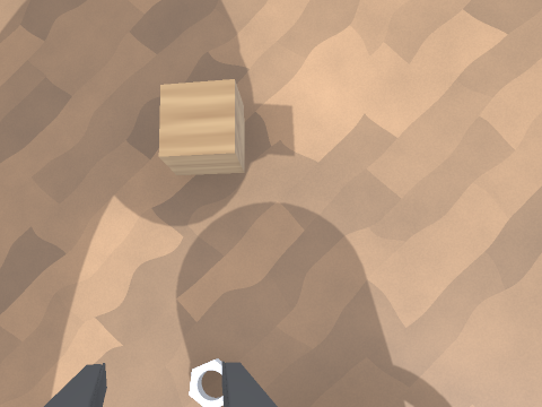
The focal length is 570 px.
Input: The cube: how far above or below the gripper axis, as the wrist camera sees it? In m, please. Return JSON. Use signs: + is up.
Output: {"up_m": 0.052}
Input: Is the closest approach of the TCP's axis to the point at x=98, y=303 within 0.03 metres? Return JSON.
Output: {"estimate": false}
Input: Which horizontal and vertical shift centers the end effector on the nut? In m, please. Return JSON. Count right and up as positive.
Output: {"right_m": 0.010, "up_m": -0.058}
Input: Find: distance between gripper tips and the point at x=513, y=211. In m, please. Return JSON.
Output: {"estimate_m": 0.180}
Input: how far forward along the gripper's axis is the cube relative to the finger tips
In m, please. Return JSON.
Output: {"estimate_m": 0.112}
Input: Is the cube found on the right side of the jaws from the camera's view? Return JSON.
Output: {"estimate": true}
